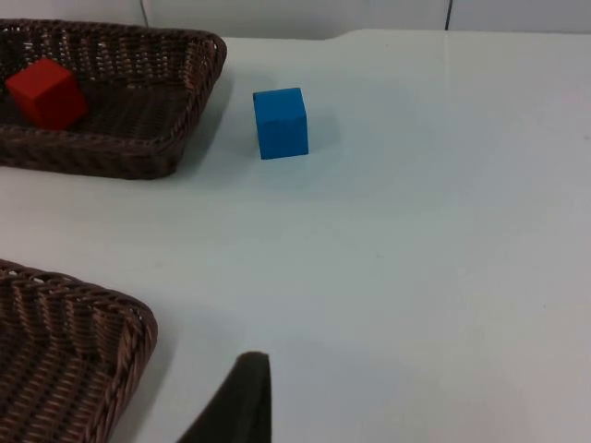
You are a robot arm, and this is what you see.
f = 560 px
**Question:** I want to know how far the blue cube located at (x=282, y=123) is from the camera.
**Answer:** 54.9 cm

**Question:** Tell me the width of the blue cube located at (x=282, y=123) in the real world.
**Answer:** 5.1 cm

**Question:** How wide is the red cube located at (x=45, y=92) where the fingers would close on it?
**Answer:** 6.7 cm

